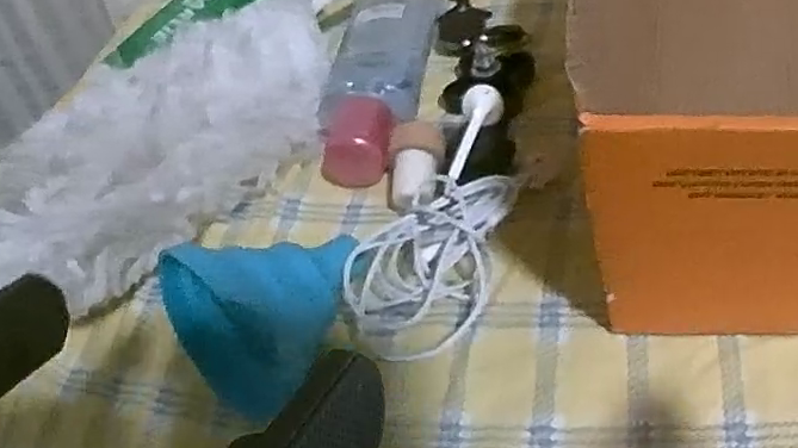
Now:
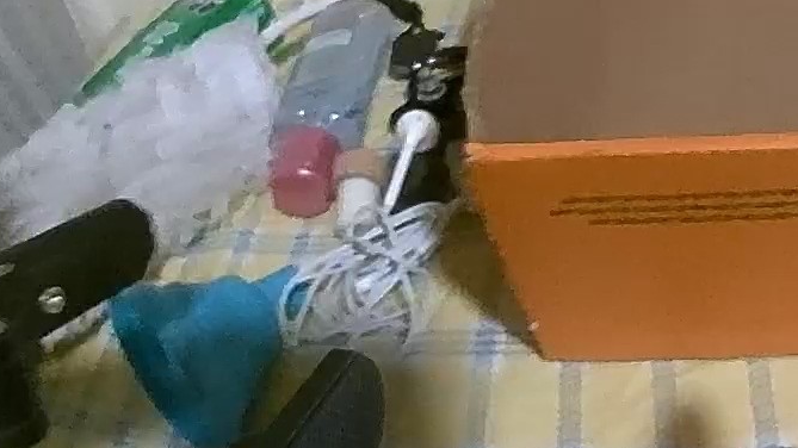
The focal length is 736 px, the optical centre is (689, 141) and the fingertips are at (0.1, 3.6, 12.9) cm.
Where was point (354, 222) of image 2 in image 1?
[418, 192]
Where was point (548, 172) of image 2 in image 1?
[652, 143]
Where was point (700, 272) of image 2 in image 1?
[782, 247]
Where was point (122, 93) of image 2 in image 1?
[173, 54]
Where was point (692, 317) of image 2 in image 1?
[759, 293]
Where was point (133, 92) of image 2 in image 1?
[185, 53]
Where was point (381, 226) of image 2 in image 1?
[446, 197]
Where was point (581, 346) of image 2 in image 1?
[652, 318]
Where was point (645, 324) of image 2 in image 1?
[716, 298]
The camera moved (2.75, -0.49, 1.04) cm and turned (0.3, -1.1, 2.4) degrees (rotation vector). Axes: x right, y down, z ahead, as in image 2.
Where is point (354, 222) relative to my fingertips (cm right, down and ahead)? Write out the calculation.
In image 1: (418, 192)
Lens distortion: too large to triangulate
Depth by eye ≈ 25.6 cm
Right of the camera ≈ -12.6 cm
Down from the camera ≈ 3.0 cm
Offset = (right, down, depth) − fingertips = (-12.6, 3.0, 25.6) − (0.1, 3.6, 12.9) = (-12.7, -0.6, 12.7) cm
Between the fingers? no
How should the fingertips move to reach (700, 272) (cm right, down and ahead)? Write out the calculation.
In image 1: (782, 247)
Lens distortion: small
Corrected for the turn = (782, 247) rotated by (-0.3, 1.1, -2.4) degrees = (801, 247)
Parallax in x = 801 − 700 = 101 px
Pixels from centre = 801 − 689 = 112 px
Depth = (focal length × move right − pixels from centre × move ahead) / parallax = (736 × 2.75 − 112 × 1.04) / 101 = (2024 − 116.48) / 101 = 1907.52 / 101 = 18.9 cm
Right of the camera = (x − centre x) × depth / focal length = (700 − 689) × 18.9 / 736 = 0.3 cm
Down from the camera = (y − centre y) × depth / focal length = (272 − 141) × 18.9 / 736 = 3.4 cm
Offset = (right, down, depth) − fingertips = (0.3, 3.4, 18.9) − (0.1, 3.6, 12.9) = (0.2, -0.2, 6.0) cm
Between the fingers? no
